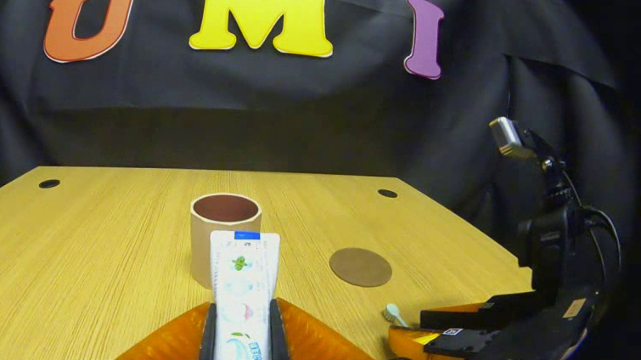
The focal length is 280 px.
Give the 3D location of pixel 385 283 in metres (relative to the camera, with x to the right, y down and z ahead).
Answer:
(0.091, 0.144, 0.319)

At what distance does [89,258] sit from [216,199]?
0.186 metres

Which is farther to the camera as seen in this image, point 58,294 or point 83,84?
point 83,84

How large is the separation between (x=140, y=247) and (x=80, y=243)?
0.299ft

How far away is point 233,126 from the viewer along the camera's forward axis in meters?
0.596

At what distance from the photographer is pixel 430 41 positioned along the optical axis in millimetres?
641

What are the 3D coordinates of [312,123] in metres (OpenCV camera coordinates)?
(-0.016, -0.156, 0.653)

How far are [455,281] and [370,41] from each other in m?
0.621

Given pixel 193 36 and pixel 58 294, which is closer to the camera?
pixel 58 294

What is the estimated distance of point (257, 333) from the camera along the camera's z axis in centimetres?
10.9

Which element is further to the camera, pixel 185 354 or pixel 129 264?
pixel 129 264

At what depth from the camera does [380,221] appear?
1.619ft

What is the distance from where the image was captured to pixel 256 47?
0.546 metres

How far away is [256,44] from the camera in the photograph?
0.543m

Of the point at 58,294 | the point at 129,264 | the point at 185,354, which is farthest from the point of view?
the point at 129,264

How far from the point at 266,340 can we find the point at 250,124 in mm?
570

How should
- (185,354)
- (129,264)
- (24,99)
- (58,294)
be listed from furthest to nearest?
(24,99)
(129,264)
(58,294)
(185,354)

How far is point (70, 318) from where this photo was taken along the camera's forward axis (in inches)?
5.44

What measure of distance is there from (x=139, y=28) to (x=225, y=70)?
9.88 inches

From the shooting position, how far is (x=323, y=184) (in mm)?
634

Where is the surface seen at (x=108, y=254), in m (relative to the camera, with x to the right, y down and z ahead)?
(-0.251, 0.103, 0.243)

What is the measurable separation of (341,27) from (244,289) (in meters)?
0.682

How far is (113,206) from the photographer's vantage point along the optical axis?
0.348 meters
